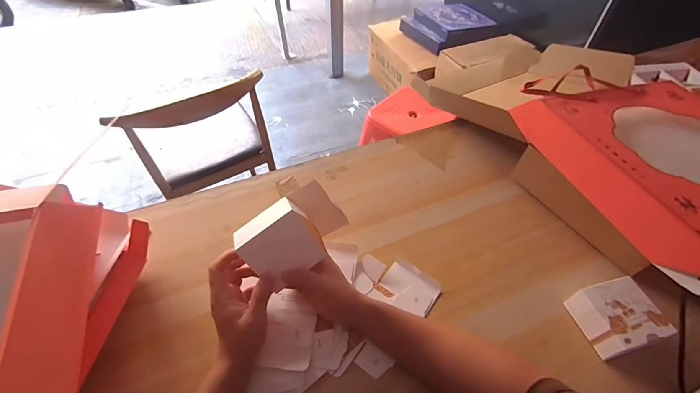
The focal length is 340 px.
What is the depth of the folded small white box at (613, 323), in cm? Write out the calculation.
Edges: (563, 303), (677, 332)
Actual size: about 16.3 cm
Apparent size = sqrt((677 - 563)^2 + (332 - 303)^2) = 118 px
Distance from the camera = focal length * actual size / apparent size = 340 * 16.3 / 118 = 47.0 cm
